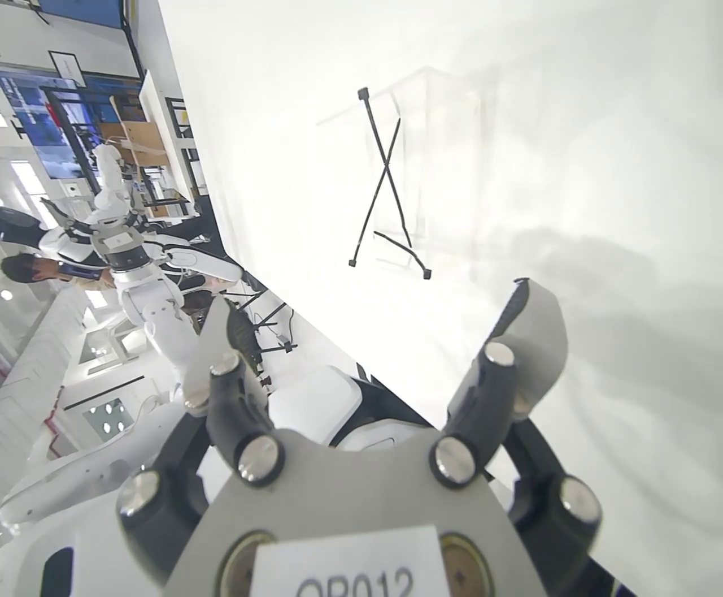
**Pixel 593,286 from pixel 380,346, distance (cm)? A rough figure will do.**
around 18 centimetres

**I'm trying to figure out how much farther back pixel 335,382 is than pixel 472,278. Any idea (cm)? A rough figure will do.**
around 42 centimetres

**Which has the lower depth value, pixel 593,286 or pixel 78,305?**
pixel 593,286

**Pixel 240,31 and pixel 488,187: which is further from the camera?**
pixel 240,31

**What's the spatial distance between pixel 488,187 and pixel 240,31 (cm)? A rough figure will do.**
around 36 centimetres

